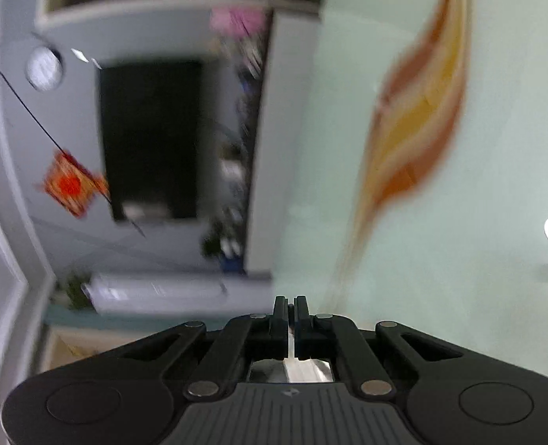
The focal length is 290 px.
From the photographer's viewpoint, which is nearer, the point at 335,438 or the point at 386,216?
the point at 335,438

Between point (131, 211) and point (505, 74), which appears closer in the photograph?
point (505, 74)

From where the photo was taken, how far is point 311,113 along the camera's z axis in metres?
0.538

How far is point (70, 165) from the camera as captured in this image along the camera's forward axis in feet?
6.383

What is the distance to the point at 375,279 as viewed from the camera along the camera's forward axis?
326 millimetres

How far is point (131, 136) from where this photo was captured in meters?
1.884

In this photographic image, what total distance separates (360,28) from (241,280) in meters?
2.327

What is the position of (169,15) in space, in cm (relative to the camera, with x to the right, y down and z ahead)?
(-71.5, -138.8, 151.2)

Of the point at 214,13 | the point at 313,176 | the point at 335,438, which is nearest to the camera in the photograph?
the point at 335,438

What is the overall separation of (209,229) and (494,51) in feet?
8.297

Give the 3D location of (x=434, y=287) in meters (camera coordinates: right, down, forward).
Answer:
(0.141, 0.057, 0.228)

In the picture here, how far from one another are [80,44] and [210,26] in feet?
3.162

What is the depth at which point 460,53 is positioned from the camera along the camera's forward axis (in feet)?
0.584

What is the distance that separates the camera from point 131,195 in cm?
214.9

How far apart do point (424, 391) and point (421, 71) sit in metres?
0.281

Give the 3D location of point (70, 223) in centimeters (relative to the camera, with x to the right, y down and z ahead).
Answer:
(-190.6, -0.8, 226.5)

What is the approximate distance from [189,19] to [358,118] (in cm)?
184.1

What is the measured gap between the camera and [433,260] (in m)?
0.231

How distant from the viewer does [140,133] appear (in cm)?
189.0

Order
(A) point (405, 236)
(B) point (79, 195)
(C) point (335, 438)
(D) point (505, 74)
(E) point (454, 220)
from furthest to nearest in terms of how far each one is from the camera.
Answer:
(B) point (79, 195)
(A) point (405, 236)
(E) point (454, 220)
(D) point (505, 74)
(C) point (335, 438)

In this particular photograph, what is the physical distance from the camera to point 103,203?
88.00 inches

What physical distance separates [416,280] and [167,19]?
209.2 centimetres

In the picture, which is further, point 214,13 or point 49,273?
point 49,273
